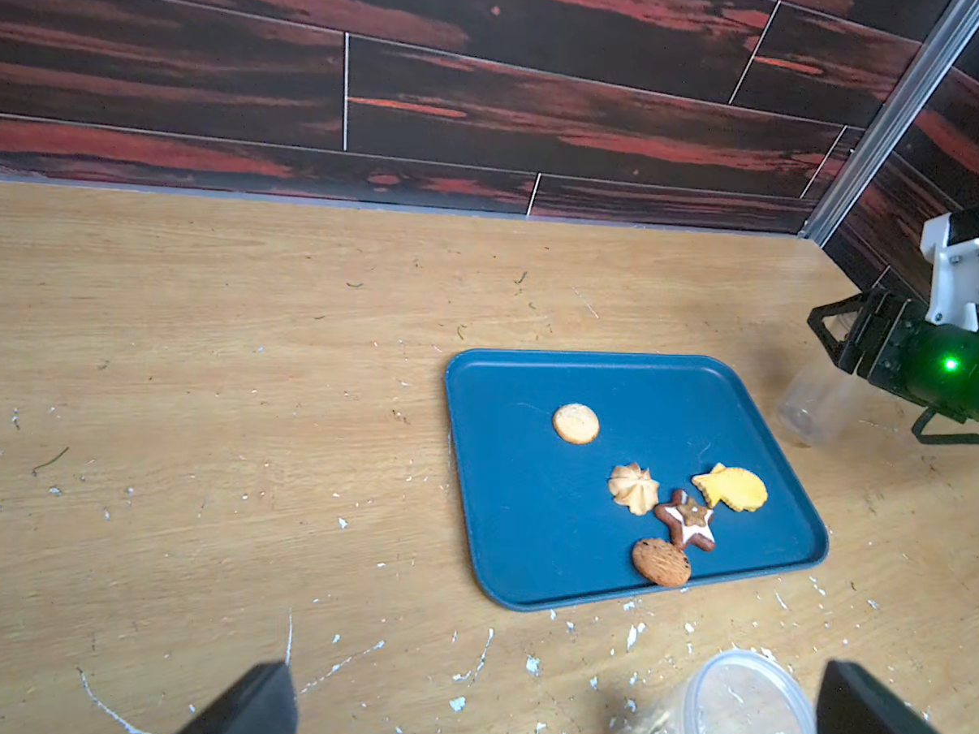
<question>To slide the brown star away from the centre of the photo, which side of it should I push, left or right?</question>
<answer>Left</answer>
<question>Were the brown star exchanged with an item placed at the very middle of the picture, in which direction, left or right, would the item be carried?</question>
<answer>Right</answer>
